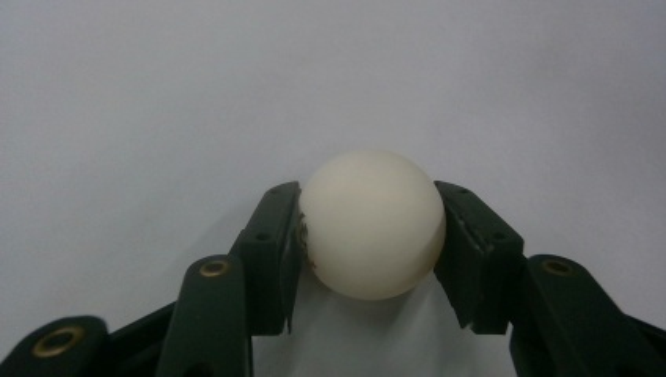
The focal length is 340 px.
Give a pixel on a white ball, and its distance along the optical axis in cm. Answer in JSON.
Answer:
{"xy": [369, 225], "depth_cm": 6.6}

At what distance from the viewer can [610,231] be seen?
0.12 meters

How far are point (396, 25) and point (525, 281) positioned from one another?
0.15m

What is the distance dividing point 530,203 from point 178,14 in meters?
0.18

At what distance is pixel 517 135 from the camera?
0.14 meters

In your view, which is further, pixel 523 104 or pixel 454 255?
pixel 523 104

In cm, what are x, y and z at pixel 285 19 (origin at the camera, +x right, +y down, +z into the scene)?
(-2.4, -8.5, 17.0)

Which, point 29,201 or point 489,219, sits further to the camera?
point 29,201

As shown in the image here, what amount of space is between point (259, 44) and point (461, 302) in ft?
0.46

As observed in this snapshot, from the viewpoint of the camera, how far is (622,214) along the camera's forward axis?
0.423ft

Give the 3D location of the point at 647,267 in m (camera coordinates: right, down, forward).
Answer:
(0.110, 0.028, 0.119)

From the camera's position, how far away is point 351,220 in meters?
0.07

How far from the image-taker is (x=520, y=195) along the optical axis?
5.05 inches

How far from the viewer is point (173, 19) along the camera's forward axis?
16.2 cm

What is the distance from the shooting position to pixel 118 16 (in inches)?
6.27

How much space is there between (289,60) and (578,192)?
13.2 cm

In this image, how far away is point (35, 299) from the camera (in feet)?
0.31

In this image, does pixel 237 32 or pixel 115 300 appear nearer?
pixel 115 300
